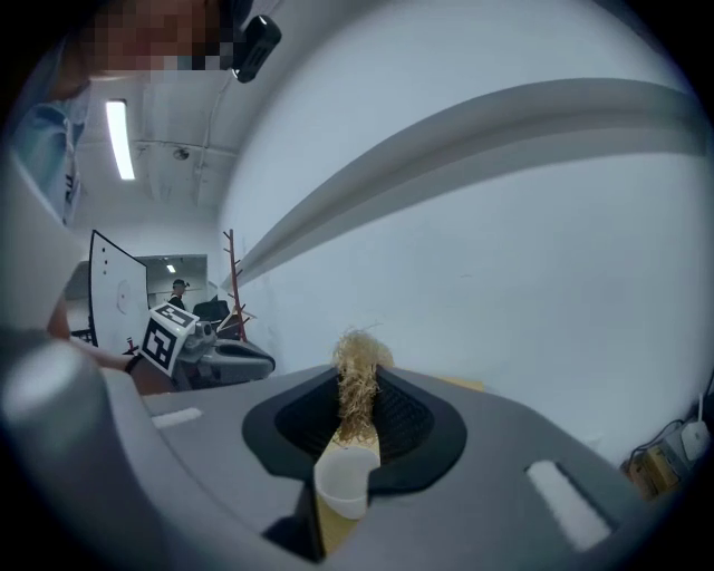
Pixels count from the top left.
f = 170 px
The distance between the lens and the surface at <497, 160> is 32.8 cm.
Between the surface at <261, 206> and the surface at <401, 222>, the distance is 93.6 cm.
Looking through the camera, the surface at <261, 206> is about 95.8 cm away.
distance from the surface at <398, 389> to the surface at <308, 255> is roughly 90.4 cm
